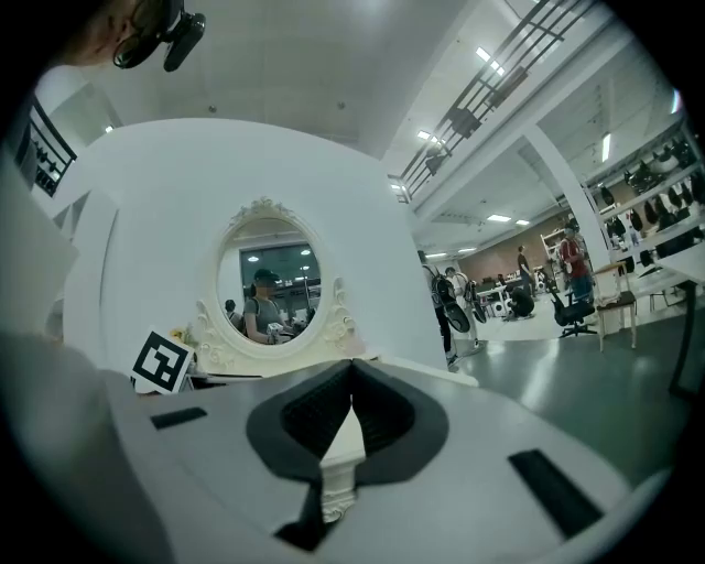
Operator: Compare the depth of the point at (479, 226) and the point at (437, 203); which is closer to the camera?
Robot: I'd say the point at (437, 203).
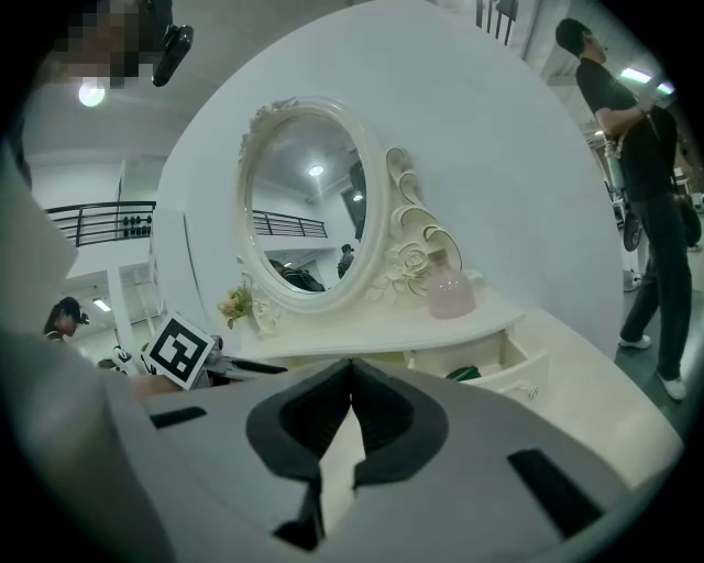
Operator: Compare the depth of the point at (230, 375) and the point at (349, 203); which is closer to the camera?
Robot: I'd say the point at (230, 375).
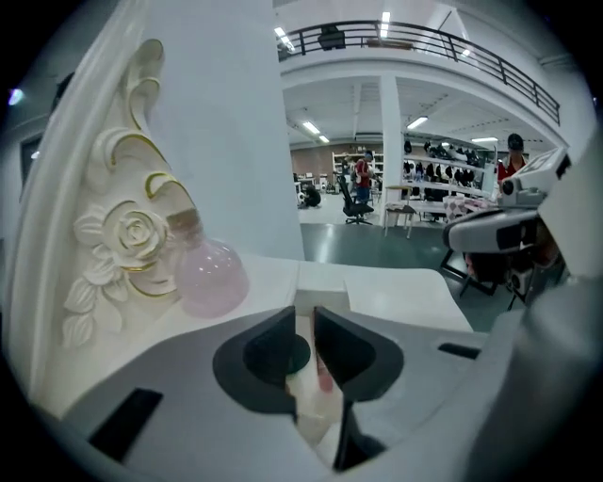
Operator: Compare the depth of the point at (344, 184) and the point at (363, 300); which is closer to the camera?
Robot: I'd say the point at (363, 300).
